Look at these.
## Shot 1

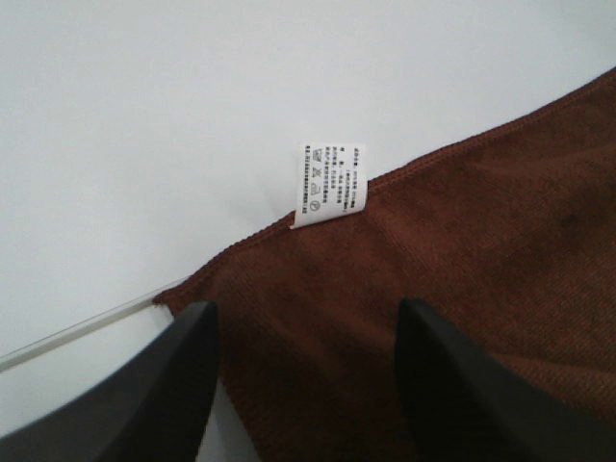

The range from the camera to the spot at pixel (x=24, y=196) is 205 mm.
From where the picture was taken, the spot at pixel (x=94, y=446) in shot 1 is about 61 mm away.
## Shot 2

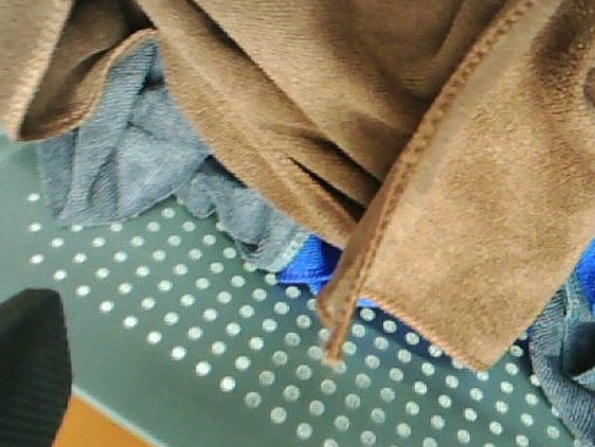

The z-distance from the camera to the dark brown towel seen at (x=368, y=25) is 191 mm.
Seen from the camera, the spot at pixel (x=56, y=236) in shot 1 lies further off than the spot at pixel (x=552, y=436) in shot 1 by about 129 mm.
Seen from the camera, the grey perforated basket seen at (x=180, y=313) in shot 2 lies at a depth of 268 mm.
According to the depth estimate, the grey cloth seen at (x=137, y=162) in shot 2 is 279 mm from the camera.
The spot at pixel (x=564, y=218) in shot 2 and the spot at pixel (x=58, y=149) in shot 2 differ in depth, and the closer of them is the spot at pixel (x=564, y=218) in shot 2.
